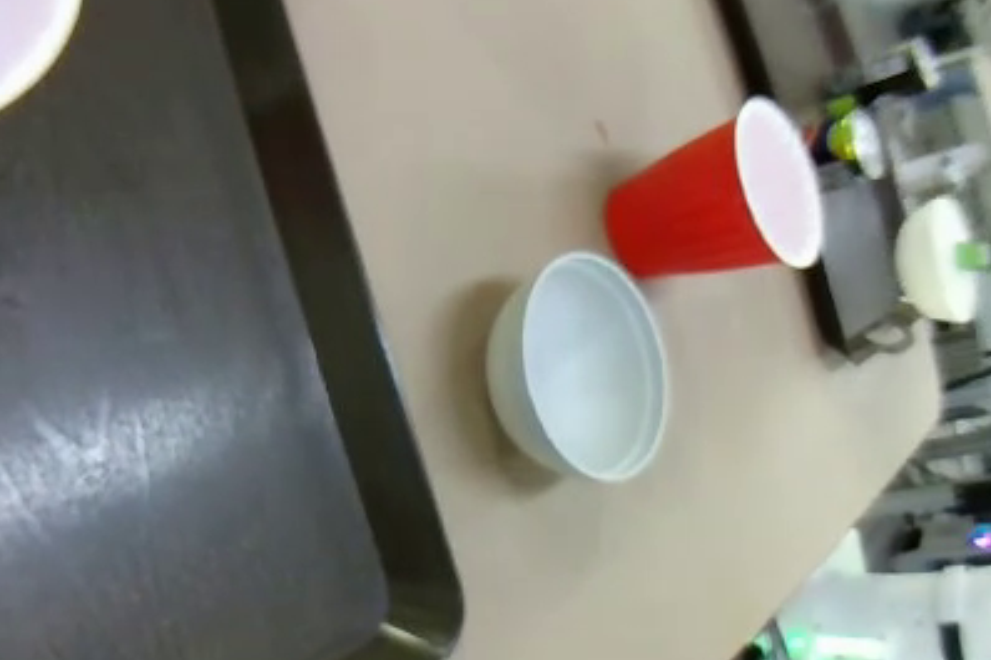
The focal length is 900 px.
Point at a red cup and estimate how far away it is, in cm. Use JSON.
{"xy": [730, 202], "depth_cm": 45.1}
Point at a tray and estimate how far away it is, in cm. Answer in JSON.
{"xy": [56, 489], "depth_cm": 29.8}
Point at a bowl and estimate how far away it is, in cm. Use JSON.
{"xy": [576, 364], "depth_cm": 47.4}
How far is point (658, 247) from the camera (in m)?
0.509
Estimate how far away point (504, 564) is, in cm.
44.4
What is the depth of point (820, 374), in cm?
71.3
